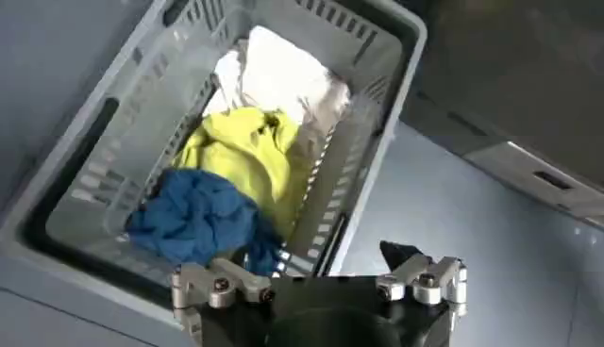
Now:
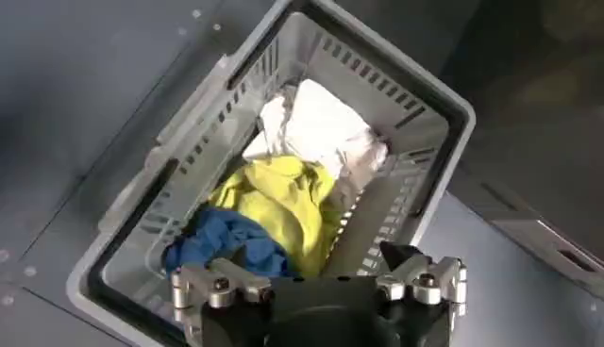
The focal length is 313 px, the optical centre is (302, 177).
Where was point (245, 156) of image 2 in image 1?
[205, 115]
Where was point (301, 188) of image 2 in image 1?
[265, 137]
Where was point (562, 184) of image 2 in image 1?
[524, 92]
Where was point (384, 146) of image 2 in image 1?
[345, 86]
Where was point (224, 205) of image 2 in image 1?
[186, 164]
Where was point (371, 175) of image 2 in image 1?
[335, 118]
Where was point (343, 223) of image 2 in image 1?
[315, 171]
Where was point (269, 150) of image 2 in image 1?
[229, 107]
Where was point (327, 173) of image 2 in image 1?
[288, 118]
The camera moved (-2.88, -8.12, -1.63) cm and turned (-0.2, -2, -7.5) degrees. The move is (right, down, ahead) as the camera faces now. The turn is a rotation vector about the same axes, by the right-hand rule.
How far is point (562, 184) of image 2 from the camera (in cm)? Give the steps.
Same point in image 1: (524, 92)
Lens distortion: small
With the camera's turn undone = (524, 92) rotated by (0.2, 2, 7.5) degrees = (551, 120)
Shift in y = 120 − 184 = -64 px
Pixels from centre = 120 − 177 = -57 px
Depth = (focal length × move down − pixels from centre × move ahead) ÷ shift = (313 × (-8.12) − (-57) × (-1.63)) ÷ (-64) = (-2541.56 − 92.91) ÷ (-64) = -2634.47 ÷ (-64) = 41.2 cm
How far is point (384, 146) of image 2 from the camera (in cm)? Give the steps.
Same point in image 1: (345, 86)
Lens distortion: small
With the camera's turn undone = (345, 86) rotated by (0.2, 2, 7.5) degrees = (368, 91)
Shift in y = 91 − 146 = -55 px
Pixels from centre = 91 − 177 = -86 px
Depth = (focal length × move down − pixels from centre × move ahead) ÷ shift = (313 × (-8.12) − (-86) × (-1.63)) ÷ (-55) = (-2541.56 − 140.18) ÷ (-55) = -2681.74 ÷ (-55) = 48.8 cm
